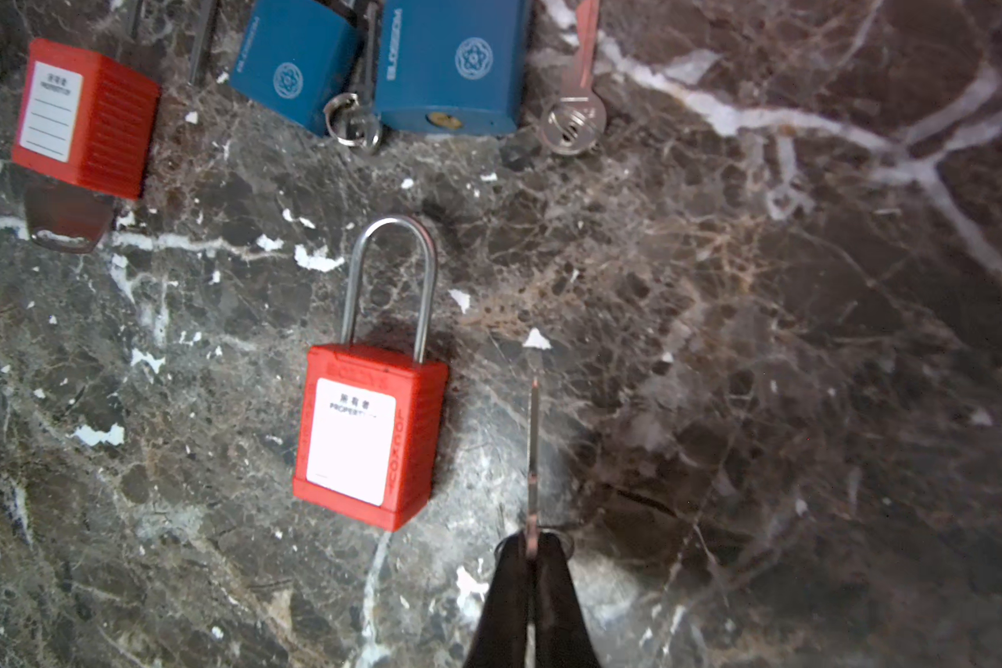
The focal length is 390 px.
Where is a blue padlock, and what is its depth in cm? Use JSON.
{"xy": [456, 15], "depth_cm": 10.9}
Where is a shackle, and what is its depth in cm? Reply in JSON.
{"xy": [401, 221], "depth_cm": 12.4}
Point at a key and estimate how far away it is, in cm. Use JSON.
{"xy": [572, 126], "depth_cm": 11.5}
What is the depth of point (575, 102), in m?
0.115
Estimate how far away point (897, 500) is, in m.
0.099
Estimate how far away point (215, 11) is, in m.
0.150
